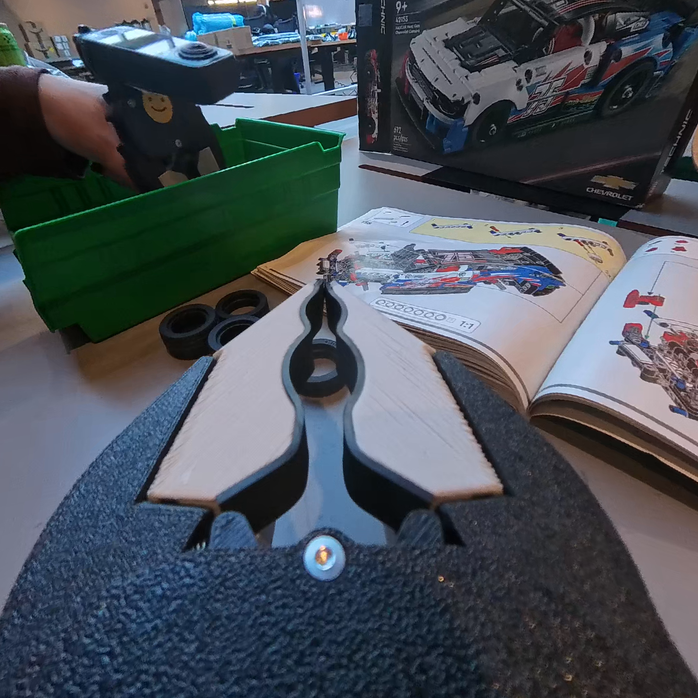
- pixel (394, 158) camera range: 0.61 m
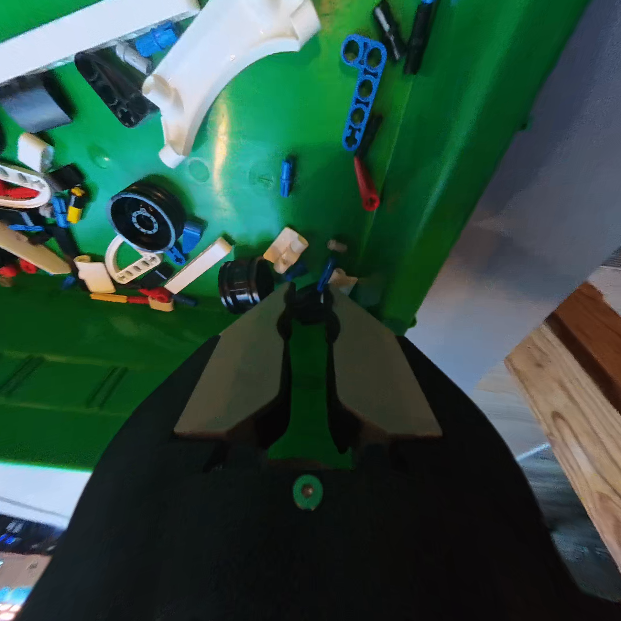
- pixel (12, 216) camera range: 0.14 m
